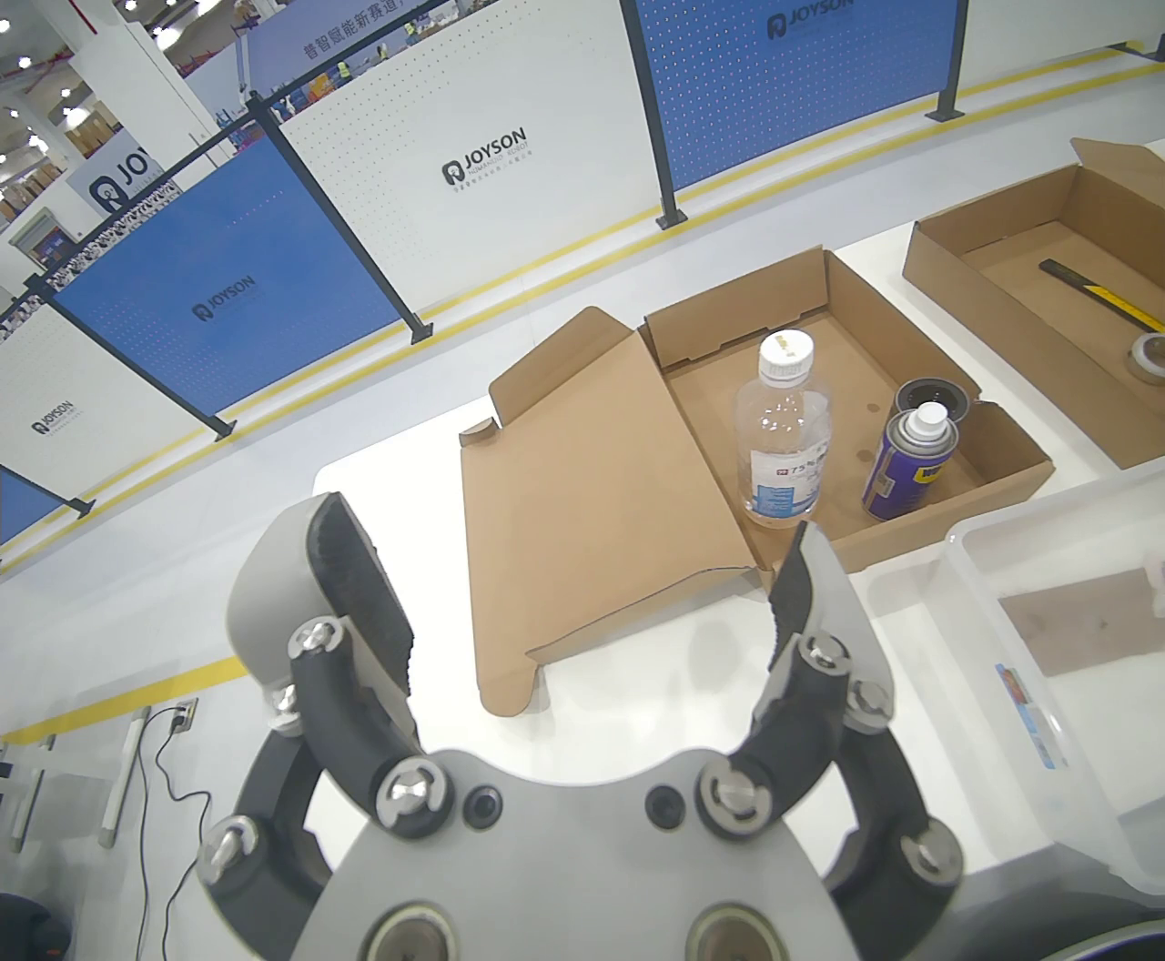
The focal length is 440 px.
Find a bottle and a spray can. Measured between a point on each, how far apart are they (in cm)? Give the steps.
Bottle: at (783, 409), depth: about 27.8 cm
Spray can: at (920, 441), depth: about 28.4 cm
Difference across the image: about 10.0 cm
Depth difference = 28.4 - 27.8 = 0.6 cm
Distance = sqrt(difference across the image^2 + depth difference^2) = sqrt(10.0^2 + 0.6^2) = 10.0 cm
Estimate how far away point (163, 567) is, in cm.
210.0
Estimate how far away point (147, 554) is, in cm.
221.9
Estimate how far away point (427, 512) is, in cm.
54.4
